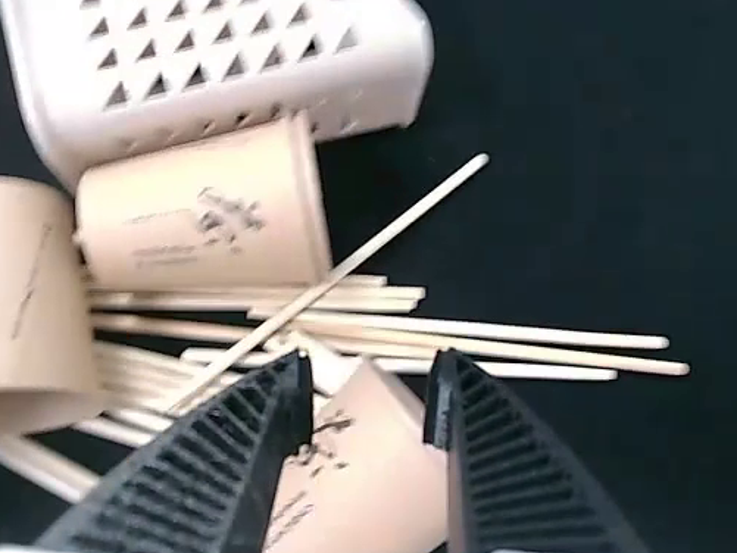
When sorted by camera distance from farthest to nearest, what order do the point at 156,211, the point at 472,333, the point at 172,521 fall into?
the point at 472,333 > the point at 156,211 > the point at 172,521

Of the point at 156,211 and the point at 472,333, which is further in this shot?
the point at 472,333

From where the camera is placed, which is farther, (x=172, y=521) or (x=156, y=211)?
(x=156, y=211)

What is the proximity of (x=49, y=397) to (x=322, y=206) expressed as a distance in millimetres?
142

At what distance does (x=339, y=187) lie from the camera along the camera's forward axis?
316 millimetres

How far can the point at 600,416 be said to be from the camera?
0.30 metres

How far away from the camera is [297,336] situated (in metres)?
0.30

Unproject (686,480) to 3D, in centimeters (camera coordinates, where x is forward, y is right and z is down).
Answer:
(29.3, 13.6, 8.7)

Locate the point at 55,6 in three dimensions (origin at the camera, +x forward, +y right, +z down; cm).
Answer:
(25.8, -12.3, -10.6)

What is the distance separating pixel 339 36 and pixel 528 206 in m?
0.12

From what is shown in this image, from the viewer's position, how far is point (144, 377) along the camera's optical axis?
28.7 centimetres

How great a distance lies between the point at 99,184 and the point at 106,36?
58mm

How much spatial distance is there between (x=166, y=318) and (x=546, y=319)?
17.1cm

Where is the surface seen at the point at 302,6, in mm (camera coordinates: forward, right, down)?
(258, -26, -105)

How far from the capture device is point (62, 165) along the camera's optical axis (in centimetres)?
26.4

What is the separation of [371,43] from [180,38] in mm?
74

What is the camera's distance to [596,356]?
0.994 feet

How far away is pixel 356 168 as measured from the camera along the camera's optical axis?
1.047 ft

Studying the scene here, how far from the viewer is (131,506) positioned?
0.09 meters

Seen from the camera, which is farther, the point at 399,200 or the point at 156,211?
the point at 399,200

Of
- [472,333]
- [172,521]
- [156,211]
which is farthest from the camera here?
[472,333]

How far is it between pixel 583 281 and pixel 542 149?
68 millimetres

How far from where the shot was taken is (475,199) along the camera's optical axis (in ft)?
1.04
